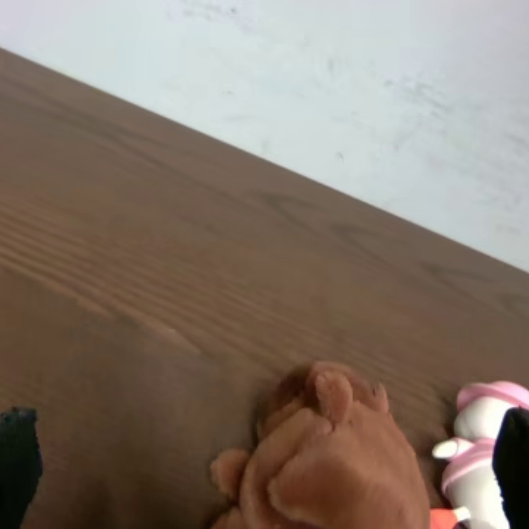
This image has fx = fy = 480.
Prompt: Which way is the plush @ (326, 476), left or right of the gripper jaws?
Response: right

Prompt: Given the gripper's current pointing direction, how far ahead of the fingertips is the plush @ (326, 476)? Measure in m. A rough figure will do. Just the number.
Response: 0.06

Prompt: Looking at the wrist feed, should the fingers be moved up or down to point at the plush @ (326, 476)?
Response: down

